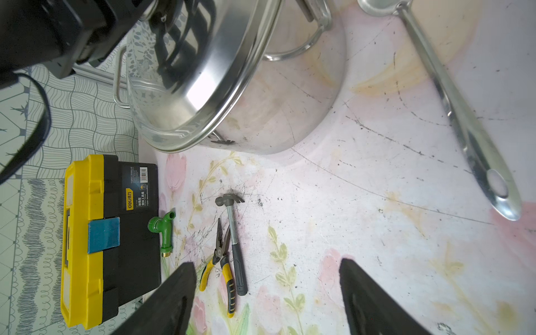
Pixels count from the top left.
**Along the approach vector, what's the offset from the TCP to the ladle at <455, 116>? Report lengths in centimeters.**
12.4 cm ahead.

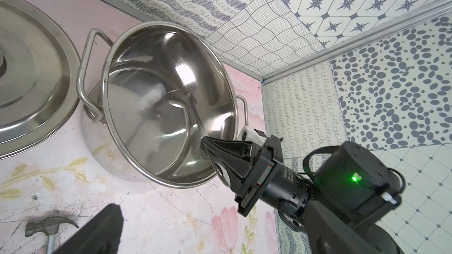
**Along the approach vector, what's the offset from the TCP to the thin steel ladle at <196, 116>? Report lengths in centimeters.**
36.5 cm ahead.

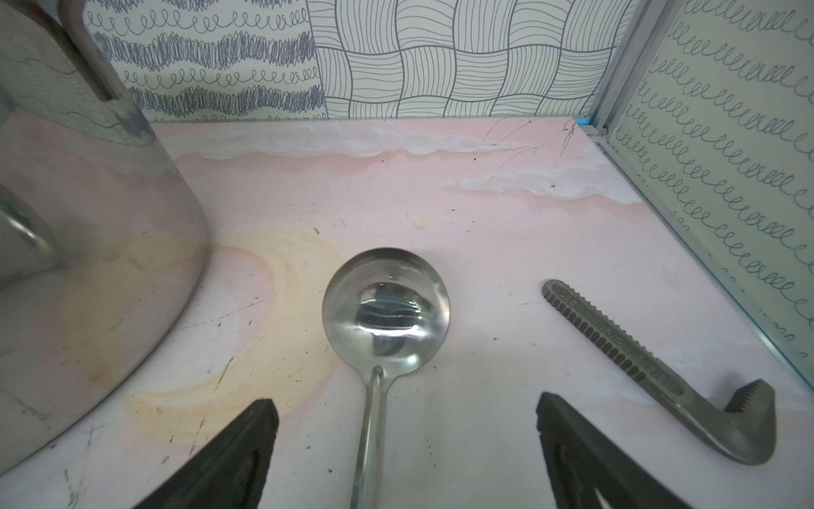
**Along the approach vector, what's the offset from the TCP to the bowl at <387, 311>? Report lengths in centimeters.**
7.0 cm ahead.

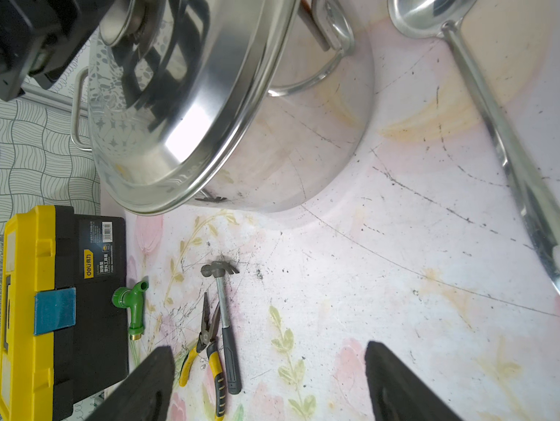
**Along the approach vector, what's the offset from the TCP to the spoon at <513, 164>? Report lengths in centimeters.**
12.4 cm ahead.

